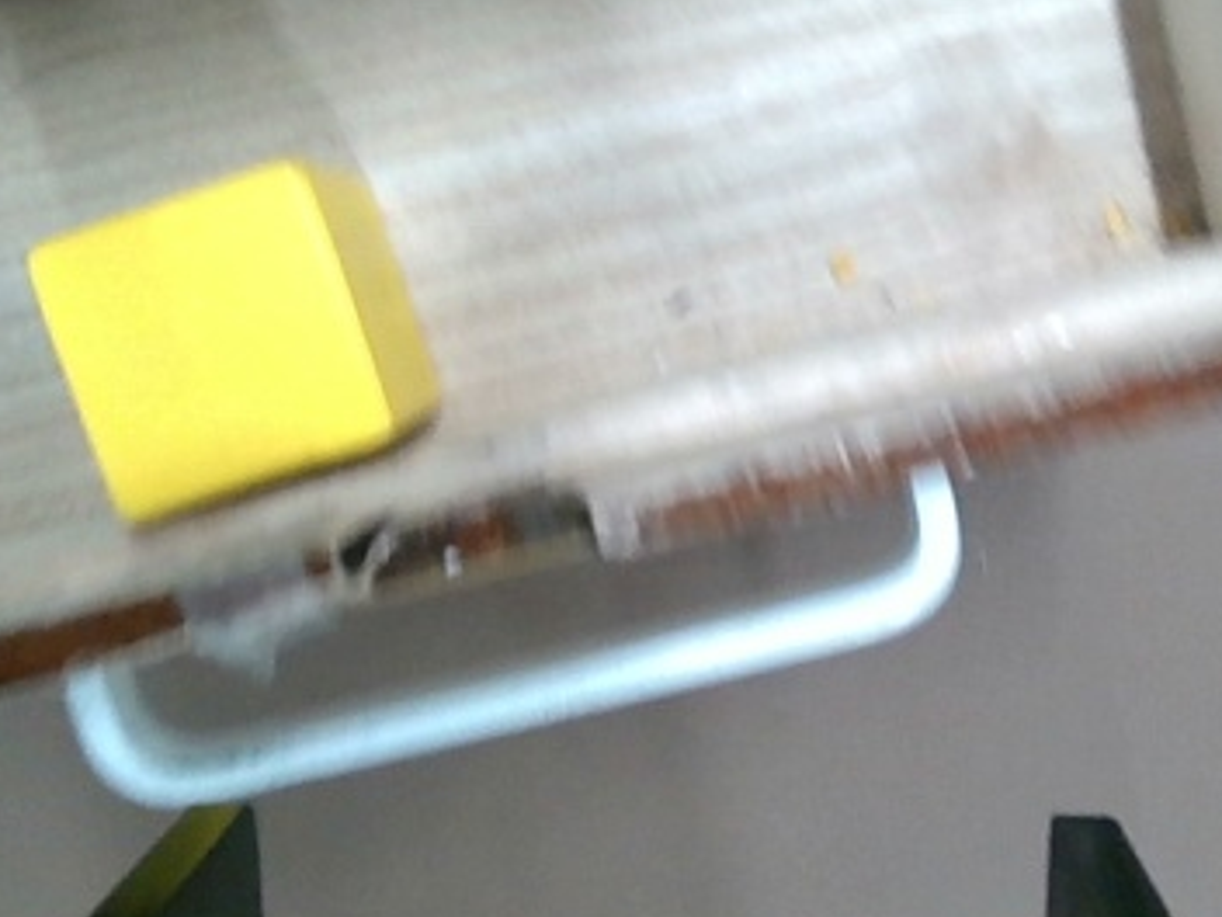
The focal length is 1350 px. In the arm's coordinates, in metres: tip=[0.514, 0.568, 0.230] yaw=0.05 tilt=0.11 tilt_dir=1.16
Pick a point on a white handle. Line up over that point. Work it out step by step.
White handle: pixel (140, 755)
Where the gripper would land: (671, 671)
Gap right in the image ≈ -0.117 m
Gap up in the image ≈ -0.027 m
Image right, in the arm's axes = (cos(yaw), sin(yaw)) = (cos(0.05), sin(0.05)) = (0.999, 0.050)
Image up, in the arm's axes = (-sin(yaw), cos(yaw)) = (-0.050, 0.999)
Move = gap right · image right + gap up · image up = -0.117 · (0.999, 0.050) + (-0.027) · (-0.050, 0.999) = (-0.116, -0.033) m
New position = tip + move = (0.514, 0.568) + (-0.116, -0.033) = (0.398, 0.535) m
Distance to move = √((-0.116)² + (-0.033)²) = 0.121 m
Lined up before the move (within 0.02 m)? 0.121 ≥ 0.02, so no
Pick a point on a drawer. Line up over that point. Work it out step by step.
Drawer: pixel (827, 67)
Where the gripper would land: (671, 671)
Gap right in the image ≈ 0.035 m
Gap up in the image ≈ 0.118 m
Image right, in the arm's axes = (cos(yaw), sin(yaw)) = (cos(0.05), sin(0.05)) = (0.999, 0.050)
Image up, in the arm's axes = (-sin(yaw), cos(yaw)) = (-0.050, 0.999)
Move = gap right · image right + gap up · image up = 0.035 · (0.999, 0.050) + 0.118 · (-0.050, 0.999) = (0.029, 0.120) m
New position = tip + move = (0.514, 0.568) + (0.029, 0.120) = (0.543, 0.688) m
Distance to move = √(0.029² + 0.120²) = 0.123 m
Lined up before the move (within 0.02 m)? 0.123 ≥ 0.02, so no
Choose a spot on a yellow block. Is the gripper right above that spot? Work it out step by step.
Yellow block: pixel (234, 328)
Where the gripper would land: (671, 671)
Gap right in the image ≈ -0.073 m
Gap up in the image ≈ 0.066 m
Image right, in the arm's axes = (cos(yaw), sin(yaw)) = (cos(0.05), sin(0.05)) = (0.999, 0.050)
Image up, in the arm's axes = (-sin(yaw), cos(yaw)) = (-0.050, 0.999)
Move = gap right · image right + gap up · image up = -0.073 · (0.999, 0.050) + 0.066 · (-0.050, 0.999) = (-0.076, 0.062) m
New position = tip + move = (0.514, 0.568) + (-0.076, 0.062) = (0.438, 0.630) m
Distance to move = √((-0.076)² + 0.062²) = 0.098 m
Lined up (within 0.02 m)? 0.098 ≥ 0.02, so no
